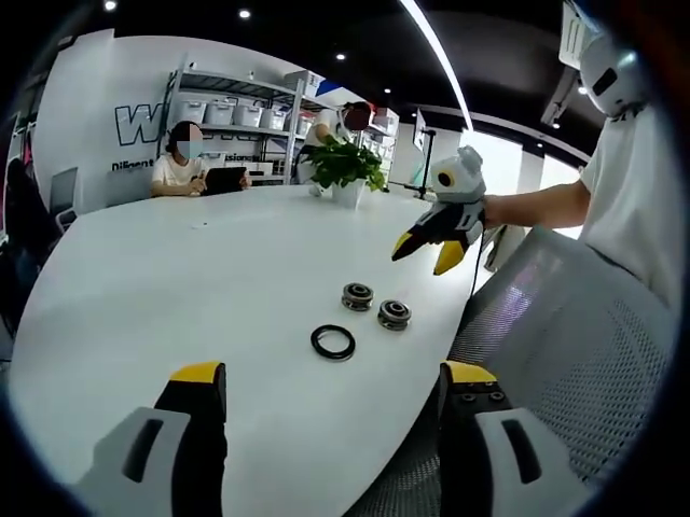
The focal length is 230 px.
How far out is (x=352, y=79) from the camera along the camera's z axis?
10.740 feet

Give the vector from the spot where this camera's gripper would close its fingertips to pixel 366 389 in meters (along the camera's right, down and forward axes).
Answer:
(0.019, 0.056, 0.067)

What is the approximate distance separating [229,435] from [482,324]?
35.3cm

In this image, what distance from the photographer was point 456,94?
2.700m

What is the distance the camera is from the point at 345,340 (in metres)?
0.239

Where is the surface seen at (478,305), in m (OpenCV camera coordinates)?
(0.242, 0.077, 0.348)

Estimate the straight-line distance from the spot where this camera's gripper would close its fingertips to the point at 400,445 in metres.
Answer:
0.095

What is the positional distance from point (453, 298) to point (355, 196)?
72.5cm

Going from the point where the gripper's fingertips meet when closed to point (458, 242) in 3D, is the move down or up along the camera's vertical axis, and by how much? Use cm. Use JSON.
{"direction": "up", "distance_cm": 8.2}

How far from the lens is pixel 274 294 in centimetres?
30.0

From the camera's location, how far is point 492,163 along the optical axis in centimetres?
415.3

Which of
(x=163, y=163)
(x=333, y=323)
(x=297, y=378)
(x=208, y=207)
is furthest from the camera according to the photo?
(x=163, y=163)

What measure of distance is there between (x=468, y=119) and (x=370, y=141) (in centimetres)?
224.6

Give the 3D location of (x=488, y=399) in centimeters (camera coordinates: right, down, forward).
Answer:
(6.0, 5.6, 6.6)

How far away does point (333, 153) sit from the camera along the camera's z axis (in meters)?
0.905

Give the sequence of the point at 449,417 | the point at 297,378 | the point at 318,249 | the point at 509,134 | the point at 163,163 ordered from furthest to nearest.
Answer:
the point at 509,134, the point at 163,163, the point at 318,249, the point at 297,378, the point at 449,417

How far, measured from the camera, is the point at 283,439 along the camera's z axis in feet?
0.412

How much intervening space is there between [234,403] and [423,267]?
0.424 m

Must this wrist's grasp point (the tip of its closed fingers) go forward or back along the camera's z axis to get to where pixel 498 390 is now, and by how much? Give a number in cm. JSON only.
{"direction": "back", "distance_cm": 4.6}

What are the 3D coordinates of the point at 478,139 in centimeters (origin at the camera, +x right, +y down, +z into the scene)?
(328.1, -294.2, 417.9)

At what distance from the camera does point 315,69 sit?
2.709 metres

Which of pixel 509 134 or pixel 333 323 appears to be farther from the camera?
pixel 509 134

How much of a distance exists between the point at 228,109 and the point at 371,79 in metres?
3.346

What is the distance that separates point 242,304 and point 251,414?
0.501 ft

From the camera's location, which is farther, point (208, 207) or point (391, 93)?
point (391, 93)

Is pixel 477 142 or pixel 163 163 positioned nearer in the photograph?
pixel 163 163

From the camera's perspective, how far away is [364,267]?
42.4 cm
